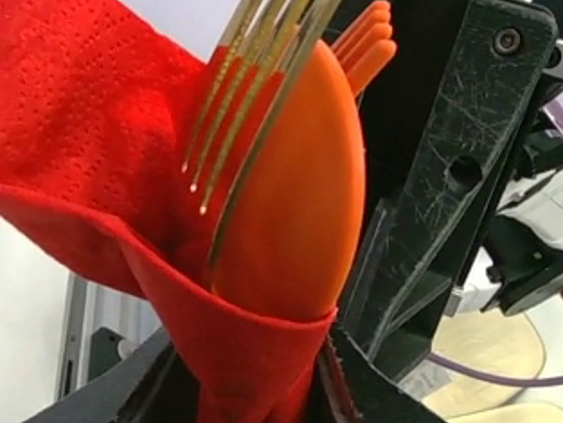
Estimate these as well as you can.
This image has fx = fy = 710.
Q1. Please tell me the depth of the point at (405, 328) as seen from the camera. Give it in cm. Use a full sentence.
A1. The depth of the point at (405, 328) is 20.3 cm.

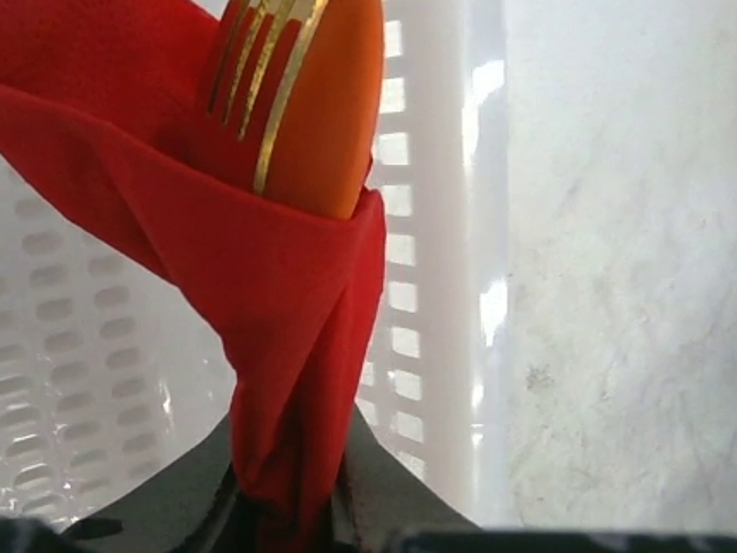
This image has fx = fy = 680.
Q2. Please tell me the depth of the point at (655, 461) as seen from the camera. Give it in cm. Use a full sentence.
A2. The depth of the point at (655, 461) is 40.0 cm.

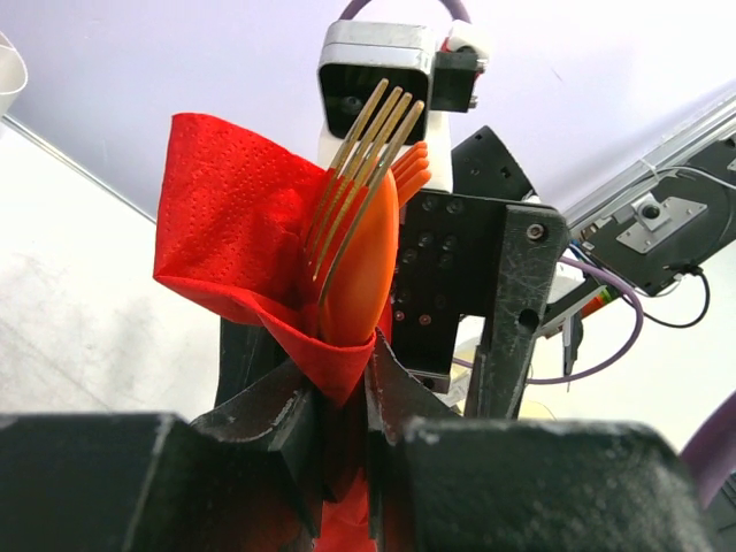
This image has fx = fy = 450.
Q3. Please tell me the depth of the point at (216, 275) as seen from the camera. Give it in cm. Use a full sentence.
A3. The depth of the point at (216, 275) is 9.2 cm.

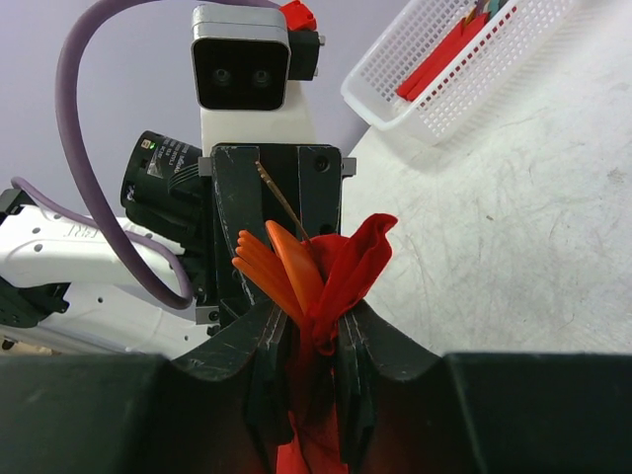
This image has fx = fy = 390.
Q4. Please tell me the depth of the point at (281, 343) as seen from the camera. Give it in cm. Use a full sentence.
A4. The depth of the point at (281, 343) is 8.5 cm.

